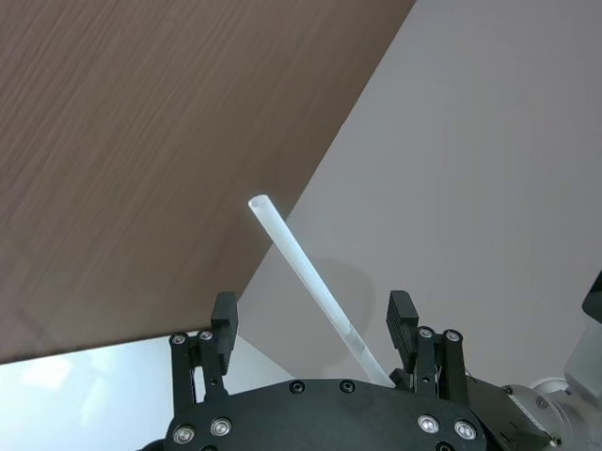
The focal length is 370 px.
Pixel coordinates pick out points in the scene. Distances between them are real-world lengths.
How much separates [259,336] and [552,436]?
62.0 centimetres

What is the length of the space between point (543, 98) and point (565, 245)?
0.905ft

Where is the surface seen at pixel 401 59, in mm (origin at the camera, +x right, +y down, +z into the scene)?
(211, -350, 767)

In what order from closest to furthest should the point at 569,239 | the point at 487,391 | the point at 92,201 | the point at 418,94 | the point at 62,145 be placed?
the point at 487,391, the point at 62,145, the point at 92,201, the point at 569,239, the point at 418,94

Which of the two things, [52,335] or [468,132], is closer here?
[52,335]

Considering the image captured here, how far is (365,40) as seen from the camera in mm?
694

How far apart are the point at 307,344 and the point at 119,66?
0.626 meters

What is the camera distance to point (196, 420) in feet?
0.386

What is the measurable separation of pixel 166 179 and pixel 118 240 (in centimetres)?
8.6

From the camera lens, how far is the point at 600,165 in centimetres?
64.7

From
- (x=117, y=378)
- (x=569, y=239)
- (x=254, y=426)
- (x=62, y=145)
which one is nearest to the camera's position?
(x=254, y=426)

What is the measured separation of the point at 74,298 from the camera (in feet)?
1.335

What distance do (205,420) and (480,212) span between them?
0.698 m

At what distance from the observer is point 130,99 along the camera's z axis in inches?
13.28

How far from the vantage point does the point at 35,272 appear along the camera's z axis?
346 millimetres

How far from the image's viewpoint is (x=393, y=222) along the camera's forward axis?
2.453 feet

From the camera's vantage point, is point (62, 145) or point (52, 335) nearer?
point (62, 145)

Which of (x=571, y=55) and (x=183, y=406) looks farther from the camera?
(x=571, y=55)

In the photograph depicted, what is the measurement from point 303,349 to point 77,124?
61.6cm

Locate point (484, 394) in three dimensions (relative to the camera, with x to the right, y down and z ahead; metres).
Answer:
(0.134, 0.121, 0.265)

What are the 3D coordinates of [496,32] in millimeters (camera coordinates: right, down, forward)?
(383, -381, 715)

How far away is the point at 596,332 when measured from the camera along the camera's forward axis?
0.871 ft

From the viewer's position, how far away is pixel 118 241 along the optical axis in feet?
1.373
